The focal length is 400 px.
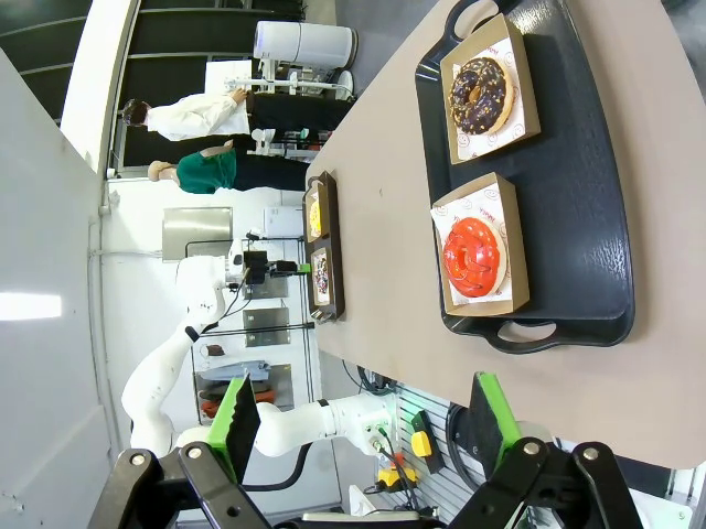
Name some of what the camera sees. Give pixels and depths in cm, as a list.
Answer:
- white cabinet (303, 45): 288.3 cm

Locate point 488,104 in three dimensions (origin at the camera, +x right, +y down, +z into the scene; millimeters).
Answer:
(136, -178, 380)

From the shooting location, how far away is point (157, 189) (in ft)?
12.659

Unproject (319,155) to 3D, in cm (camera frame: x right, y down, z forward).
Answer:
(-11.1, -33.5, 110.5)

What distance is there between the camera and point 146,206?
381.4 cm

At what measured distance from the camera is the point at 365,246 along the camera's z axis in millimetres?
818

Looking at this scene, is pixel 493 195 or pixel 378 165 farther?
pixel 378 165

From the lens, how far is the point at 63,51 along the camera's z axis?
3.090m

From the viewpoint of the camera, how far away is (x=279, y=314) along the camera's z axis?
4158 mm

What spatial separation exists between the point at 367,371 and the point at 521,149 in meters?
0.853

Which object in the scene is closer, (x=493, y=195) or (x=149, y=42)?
(x=493, y=195)

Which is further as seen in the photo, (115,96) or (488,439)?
(115,96)

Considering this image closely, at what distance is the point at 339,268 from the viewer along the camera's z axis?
0.971 metres

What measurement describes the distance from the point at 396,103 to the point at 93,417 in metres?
3.831

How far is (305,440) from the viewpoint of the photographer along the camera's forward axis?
1.017 metres

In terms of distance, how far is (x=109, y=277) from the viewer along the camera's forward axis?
11.916 feet

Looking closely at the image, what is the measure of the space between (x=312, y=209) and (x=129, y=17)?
4.350 metres

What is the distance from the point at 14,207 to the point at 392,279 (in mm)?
2550
